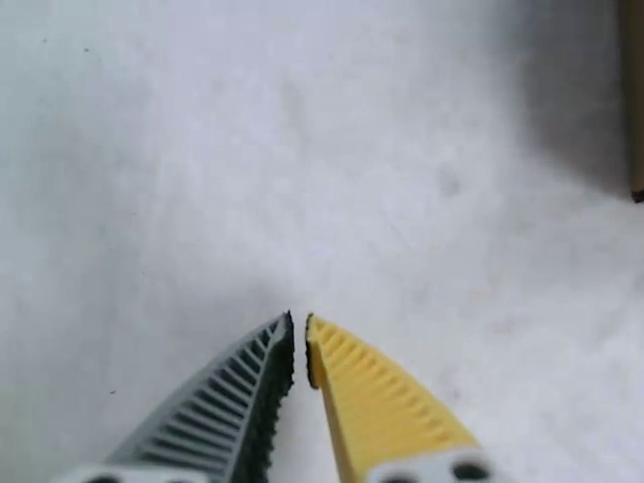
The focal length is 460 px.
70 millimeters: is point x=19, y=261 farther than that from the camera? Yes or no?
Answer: yes
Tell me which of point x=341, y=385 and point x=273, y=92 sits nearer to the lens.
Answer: point x=341, y=385
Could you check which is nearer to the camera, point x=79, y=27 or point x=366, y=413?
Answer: point x=366, y=413
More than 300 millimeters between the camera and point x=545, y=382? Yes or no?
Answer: no
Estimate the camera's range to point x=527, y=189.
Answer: 160 millimeters
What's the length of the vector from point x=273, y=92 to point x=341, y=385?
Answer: 111 millimeters
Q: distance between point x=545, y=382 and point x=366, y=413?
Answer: 90 millimeters
